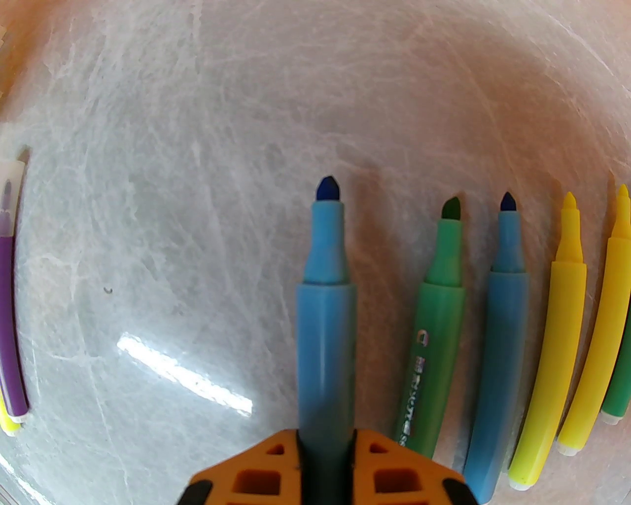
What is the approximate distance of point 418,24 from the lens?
0.310 ft

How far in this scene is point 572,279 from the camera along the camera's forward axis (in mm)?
88

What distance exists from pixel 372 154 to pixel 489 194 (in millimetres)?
42

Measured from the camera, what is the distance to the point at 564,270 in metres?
0.090

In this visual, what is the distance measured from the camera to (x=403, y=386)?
9.7 cm

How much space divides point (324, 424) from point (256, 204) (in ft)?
0.218

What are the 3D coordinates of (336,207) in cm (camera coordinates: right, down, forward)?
(0.4, -1.5, 7.6)

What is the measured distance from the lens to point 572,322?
8.8cm

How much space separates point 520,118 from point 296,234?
0.313 ft

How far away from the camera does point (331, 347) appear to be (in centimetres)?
7.5

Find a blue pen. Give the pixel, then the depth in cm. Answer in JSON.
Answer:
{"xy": [325, 320], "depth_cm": 7.4}

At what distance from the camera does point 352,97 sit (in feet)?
0.319

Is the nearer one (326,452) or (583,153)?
(326,452)

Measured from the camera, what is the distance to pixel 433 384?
9.0 cm

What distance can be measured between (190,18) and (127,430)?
0.565 ft

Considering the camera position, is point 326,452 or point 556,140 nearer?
point 326,452

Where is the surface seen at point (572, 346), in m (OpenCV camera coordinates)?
(0.091, 0.027, 0.089)
